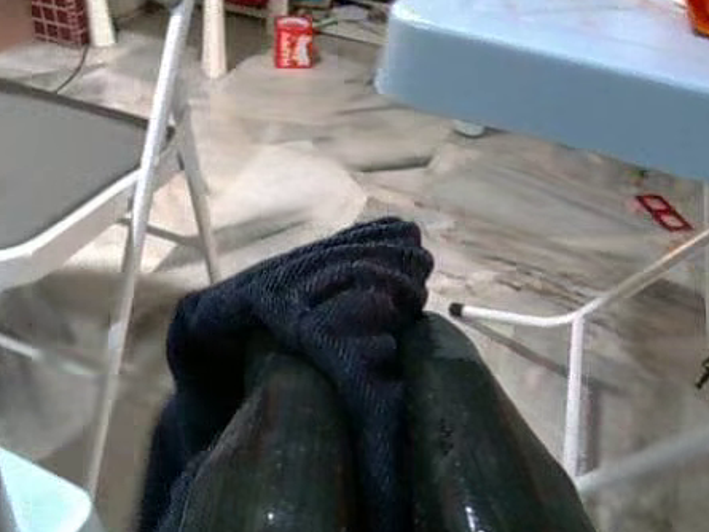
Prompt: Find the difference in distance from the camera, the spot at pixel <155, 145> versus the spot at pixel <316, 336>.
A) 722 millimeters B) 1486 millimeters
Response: A

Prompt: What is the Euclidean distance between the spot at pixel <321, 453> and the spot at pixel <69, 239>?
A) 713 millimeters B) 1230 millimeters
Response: A

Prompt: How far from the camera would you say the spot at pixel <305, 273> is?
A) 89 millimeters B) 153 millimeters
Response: A

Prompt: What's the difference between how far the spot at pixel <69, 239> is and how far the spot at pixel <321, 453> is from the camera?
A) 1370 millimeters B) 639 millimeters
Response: B

